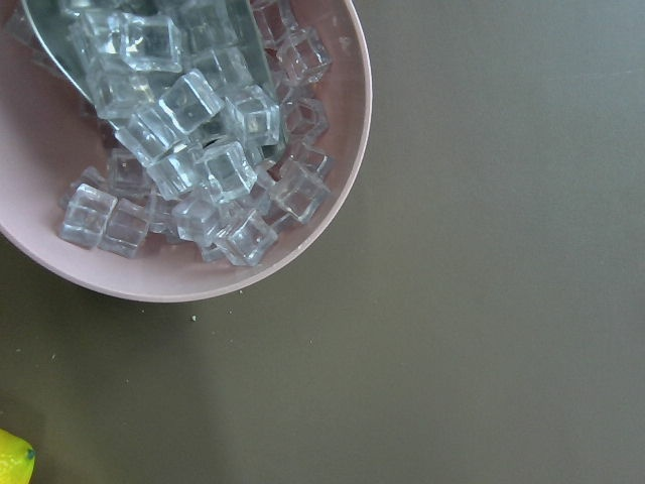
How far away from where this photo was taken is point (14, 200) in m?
0.234

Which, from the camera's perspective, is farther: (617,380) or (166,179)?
(617,380)

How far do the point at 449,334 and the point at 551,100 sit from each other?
0.186 m

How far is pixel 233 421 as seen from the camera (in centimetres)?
33.8

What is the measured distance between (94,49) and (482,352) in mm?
316

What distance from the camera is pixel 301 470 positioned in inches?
13.63

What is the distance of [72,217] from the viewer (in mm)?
248

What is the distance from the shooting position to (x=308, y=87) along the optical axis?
277 millimetres

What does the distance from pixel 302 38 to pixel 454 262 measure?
186 millimetres

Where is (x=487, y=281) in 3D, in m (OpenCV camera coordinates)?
(0.121, 0.031, 0.346)

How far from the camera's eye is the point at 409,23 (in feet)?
1.059

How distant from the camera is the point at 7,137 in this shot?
0.241 m

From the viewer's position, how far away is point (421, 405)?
35.0 centimetres

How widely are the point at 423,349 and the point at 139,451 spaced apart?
8.59 inches

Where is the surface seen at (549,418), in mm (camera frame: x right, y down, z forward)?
(175, 139, 361)

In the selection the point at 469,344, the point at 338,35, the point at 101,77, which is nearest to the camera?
the point at 101,77

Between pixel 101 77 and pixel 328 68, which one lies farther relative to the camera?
pixel 328 68

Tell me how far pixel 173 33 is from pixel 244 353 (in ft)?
0.697

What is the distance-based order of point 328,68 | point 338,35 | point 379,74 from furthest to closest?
point 379,74 > point 328,68 > point 338,35

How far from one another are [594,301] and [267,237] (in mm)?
263

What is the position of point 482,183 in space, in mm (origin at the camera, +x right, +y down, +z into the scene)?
(115, -42, 338)

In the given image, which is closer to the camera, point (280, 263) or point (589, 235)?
point (280, 263)

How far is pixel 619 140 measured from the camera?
345 millimetres
